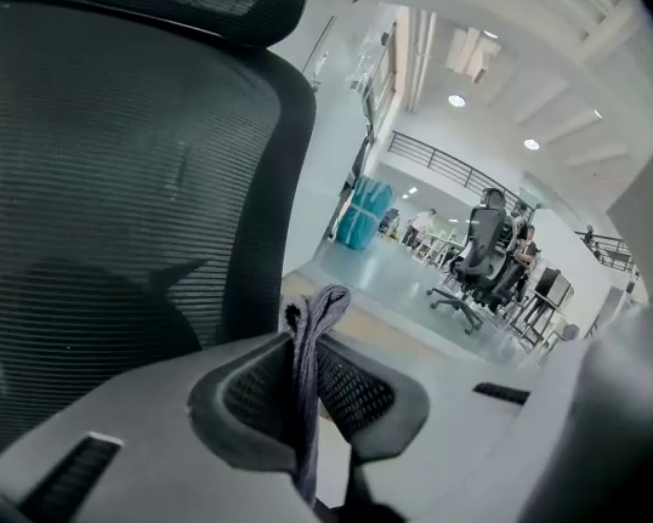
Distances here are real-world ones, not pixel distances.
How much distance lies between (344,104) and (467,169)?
26.049ft

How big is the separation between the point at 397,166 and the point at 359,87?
271.05 inches

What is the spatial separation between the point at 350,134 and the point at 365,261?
1615 millimetres

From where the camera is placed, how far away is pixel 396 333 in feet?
3.833

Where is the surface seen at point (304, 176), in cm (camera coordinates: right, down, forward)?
(-9.3, -37.3, 75.4)

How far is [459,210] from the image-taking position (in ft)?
21.239

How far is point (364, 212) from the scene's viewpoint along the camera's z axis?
2332mm

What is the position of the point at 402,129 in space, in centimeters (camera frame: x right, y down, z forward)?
(304.7, -496.0, 588.7)

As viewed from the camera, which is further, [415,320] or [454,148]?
[454,148]

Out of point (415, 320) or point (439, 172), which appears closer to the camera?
point (415, 320)

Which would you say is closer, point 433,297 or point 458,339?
point 458,339

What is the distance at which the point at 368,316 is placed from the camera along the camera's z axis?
1227 millimetres

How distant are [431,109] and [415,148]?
5.474 ft

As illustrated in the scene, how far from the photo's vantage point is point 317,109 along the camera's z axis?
57.6cm

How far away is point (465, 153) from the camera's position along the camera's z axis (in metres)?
5.549

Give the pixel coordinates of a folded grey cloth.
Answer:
(310, 385)

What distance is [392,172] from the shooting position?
22.006ft

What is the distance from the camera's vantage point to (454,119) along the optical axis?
5.108m
